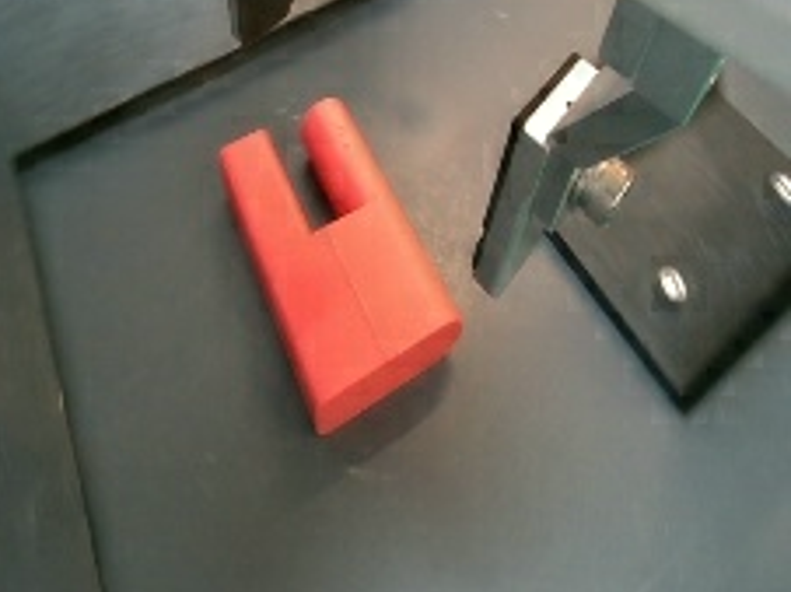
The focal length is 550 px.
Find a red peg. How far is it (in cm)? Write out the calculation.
Location: (358, 306)
Edges: (267, 293), (410, 228)
Apparent span = sqrt((410 - 267)**2 + (293 - 228)**2) = 157 px
Actual span ~ 6.0 cm
Distance from the camera = focal length * actual span / apparent span = 550 * 6.0 / 157 = 21.0 cm
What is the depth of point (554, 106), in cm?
9.9
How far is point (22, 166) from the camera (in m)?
0.265
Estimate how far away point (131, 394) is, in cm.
21.4
